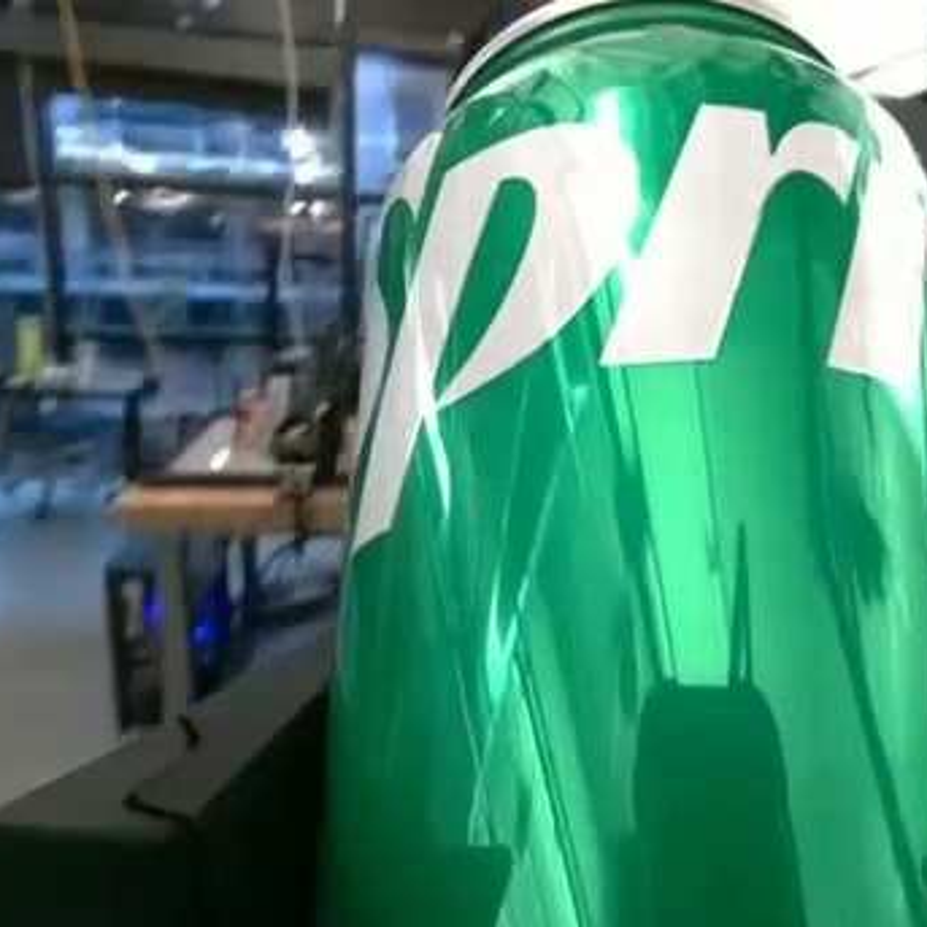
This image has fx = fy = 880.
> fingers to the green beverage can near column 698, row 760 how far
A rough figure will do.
Right now, the green beverage can near column 698, row 760 is 5 cm from the gripper tips.
